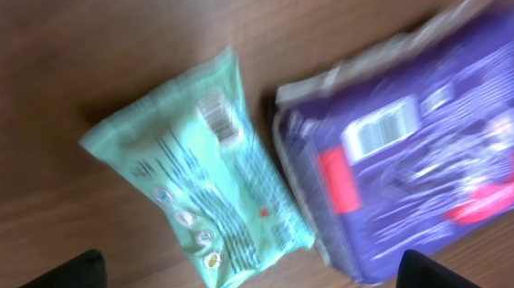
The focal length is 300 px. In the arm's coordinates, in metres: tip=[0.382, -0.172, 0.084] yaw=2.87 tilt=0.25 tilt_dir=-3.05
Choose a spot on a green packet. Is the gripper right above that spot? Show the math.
Green packet: pixel (179, 143)
Going straight down, the gripper lands at: (215, 181)
Offset right in the image ≈ -0.017 m
Offset up in the image ≈ 0.021 m
Image right, in the arm's axes = (cos(yaw), sin(yaw)) = (cos(2.87), sin(2.87)) = (-0.963, 0.268)
Image up, in the arm's axes = (-sin(yaw), cos(yaw)) = (-0.268, -0.963)
Move = offset right × image right + offset up × image up = -0.017 × (-0.963, 0.268) + 0.021 × (-0.268, -0.963) = (0.011, -0.025) m
Target = tip + move = (0.382, -0.172) + (0.011, -0.025) = (0.393, -0.197) m
Distance to move = √(0.011² + (-0.025)²) = 0.027 m
Lined up (within 0.02 m)? 0.027 ≥ 0.02, so no
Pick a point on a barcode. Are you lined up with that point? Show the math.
Barcode: pixel (386, 126)
Going straight down, the gripper lands at: (215, 181)
Offset right in the image ≈ 0.075 m
Offset up in the image ≈ 0.033 m
Image right, in the arm's axes = (cos(yaw), sin(yaw)) = (cos(2.87), sin(2.87)) = (-0.963, 0.268)
Image up, in the arm's axes = (-sin(yaw), cos(yaw)) = (-0.268, -0.963)
Move = offset right × image right + offset up × image up = 0.075 × (-0.963, 0.268) + 0.033 × (-0.268, -0.963) = (-0.081, -0.012) m
Target = tip + move = (0.382, -0.172) + (-0.081, -0.012) = (0.301, -0.184) m
Distance to move = √((-0.081)² + (-0.012)²) = 0.082 m
Lined up (within 0.02 m)? 0.082 ≥ 0.02, so no
